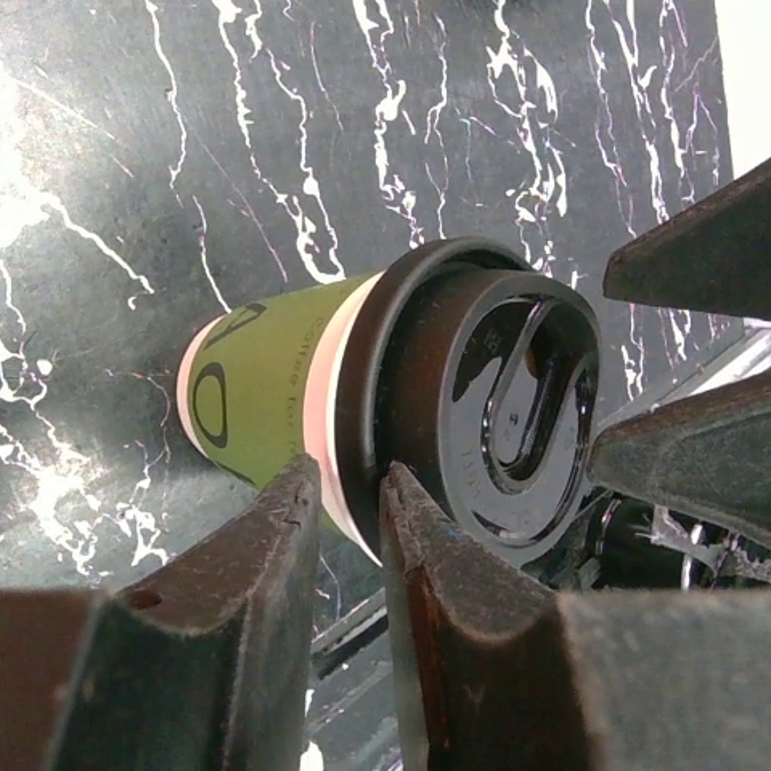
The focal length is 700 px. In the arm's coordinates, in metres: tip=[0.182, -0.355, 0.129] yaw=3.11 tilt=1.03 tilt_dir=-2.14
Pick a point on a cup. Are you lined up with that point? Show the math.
Cup: pixel (420, 365)
Going straight down, the gripper lands at: (347, 474)
Error right in the picture ≈ 0.011 m
Error up in the picture ≈ 0.023 m
Picture right, in the arm's axes = (cos(yaw), sin(yaw)) = (cos(3.11), sin(3.11)) = (-1.000, 0.032)
Picture up, in the arm's axes = (-sin(yaw), cos(yaw)) = (-0.032, -1.000)
Move = error right × picture right + error up × picture up = 0.011 × (-1.000, 0.032) + 0.023 × (-0.032, -1.000) = (-0.012, -0.023) m
Target = tip + move = (0.182, -0.355) + (-0.012, -0.023) = (0.170, -0.378) m
Distance to move = √((-0.012)² + (-0.023)²) = 0.026 m
Lined up (within 0.02 m)? 0.026 ≥ 0.02, so no
